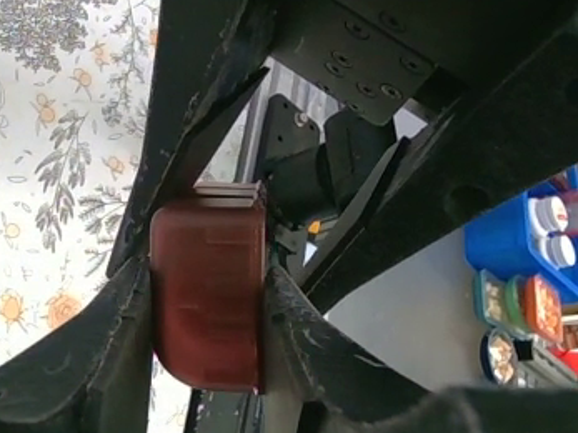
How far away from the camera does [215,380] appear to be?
132mm

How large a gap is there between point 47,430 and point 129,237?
0.366ft

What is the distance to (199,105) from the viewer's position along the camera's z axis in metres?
0.137

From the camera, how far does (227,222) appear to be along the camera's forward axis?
0.126 metres

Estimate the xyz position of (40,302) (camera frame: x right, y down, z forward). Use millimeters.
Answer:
(-157, 54, 397)

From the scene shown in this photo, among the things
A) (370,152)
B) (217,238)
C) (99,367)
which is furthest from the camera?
(370,152)

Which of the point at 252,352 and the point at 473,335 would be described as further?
the point at 473,335

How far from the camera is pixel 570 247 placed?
2.860 ft

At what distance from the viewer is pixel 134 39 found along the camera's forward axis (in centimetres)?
51.3

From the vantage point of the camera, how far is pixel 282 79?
649mm

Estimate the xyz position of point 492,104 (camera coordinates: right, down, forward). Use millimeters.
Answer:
(34, -19, 114)

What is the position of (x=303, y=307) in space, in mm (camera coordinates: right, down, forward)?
(2, 16, 115)

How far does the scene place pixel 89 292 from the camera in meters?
0.426

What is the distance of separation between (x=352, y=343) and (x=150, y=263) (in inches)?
1.96

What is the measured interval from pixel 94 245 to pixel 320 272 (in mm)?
318

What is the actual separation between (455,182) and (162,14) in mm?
67

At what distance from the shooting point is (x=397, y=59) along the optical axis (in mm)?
151

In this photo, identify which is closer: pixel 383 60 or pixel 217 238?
pixel 217 238

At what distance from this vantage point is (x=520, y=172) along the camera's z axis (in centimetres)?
12.1

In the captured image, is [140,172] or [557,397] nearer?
[557,397]

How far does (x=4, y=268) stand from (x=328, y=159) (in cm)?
26.8

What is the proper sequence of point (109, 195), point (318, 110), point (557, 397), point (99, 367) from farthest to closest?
point (318, 110)
point (109, 195)
point (99, 367)
point (557, 397)

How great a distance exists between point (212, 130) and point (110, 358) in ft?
0.281
